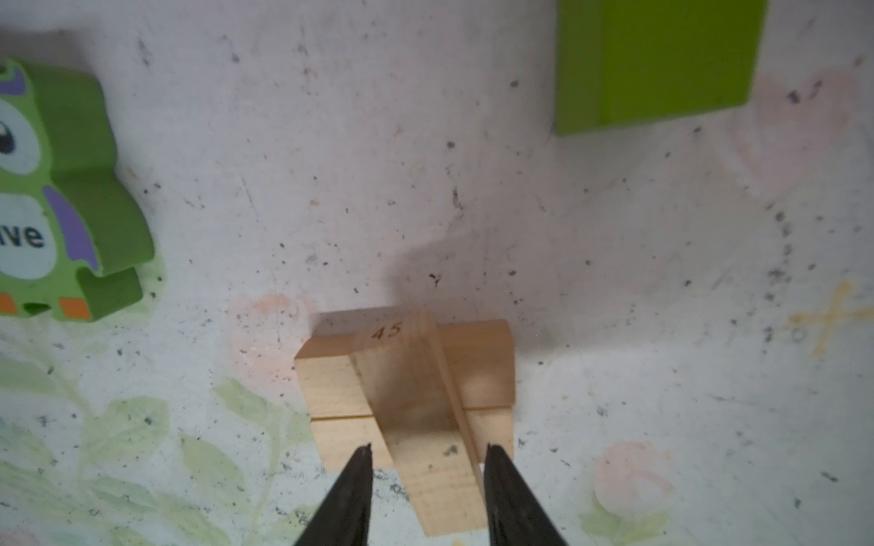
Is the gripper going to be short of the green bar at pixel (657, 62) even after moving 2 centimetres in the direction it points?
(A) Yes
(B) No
(B) No
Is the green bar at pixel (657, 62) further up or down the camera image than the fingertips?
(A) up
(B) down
(A) up
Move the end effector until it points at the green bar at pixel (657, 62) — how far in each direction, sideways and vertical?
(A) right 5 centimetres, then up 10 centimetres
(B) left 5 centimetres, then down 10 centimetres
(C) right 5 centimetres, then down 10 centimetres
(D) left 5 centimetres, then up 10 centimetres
(A) right 5 centimetres, then up 10 centimetres
